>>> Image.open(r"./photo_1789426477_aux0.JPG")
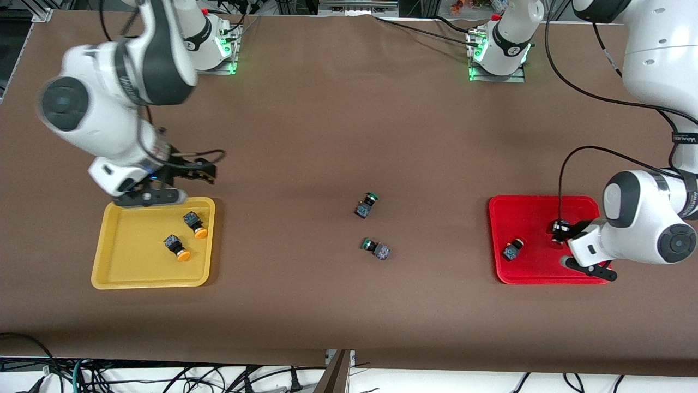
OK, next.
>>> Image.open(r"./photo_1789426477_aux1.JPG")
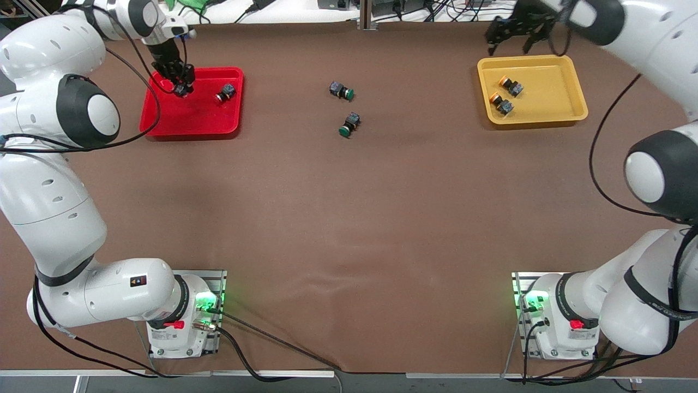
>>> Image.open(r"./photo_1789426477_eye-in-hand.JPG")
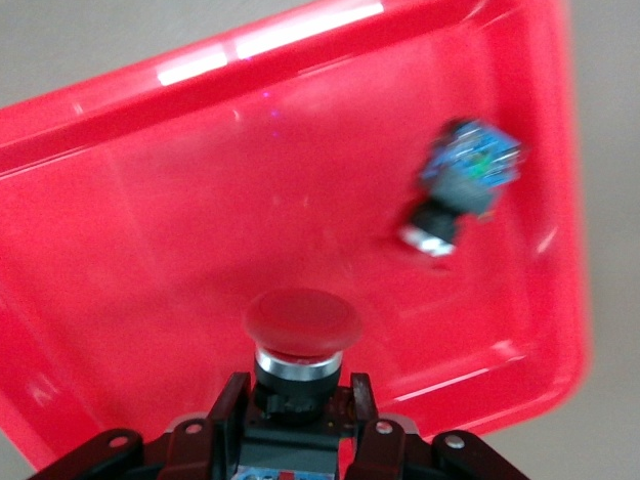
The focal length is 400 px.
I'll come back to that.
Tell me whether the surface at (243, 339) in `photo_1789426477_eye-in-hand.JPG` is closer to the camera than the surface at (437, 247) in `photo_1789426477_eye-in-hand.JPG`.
No
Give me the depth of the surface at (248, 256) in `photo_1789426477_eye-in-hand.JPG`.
About 22.6 cm
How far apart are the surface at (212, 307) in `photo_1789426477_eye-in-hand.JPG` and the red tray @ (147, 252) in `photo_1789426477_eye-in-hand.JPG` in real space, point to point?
About 4.8 cm
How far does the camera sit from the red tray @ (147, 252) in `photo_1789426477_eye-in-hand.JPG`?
About 21.9 cm
